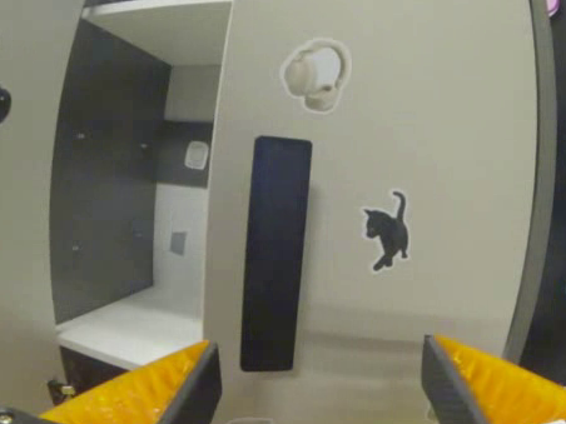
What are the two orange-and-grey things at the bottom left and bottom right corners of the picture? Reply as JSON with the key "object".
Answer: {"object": "gripper fingers"}
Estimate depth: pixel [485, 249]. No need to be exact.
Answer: 10 inches
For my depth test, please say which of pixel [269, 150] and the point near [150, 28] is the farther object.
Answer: The point near [150, 28]
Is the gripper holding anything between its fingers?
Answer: No, there is nothing held between the gripper's fingers.
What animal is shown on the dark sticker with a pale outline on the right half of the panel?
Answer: The sticker shows a black cat with its tail raised.
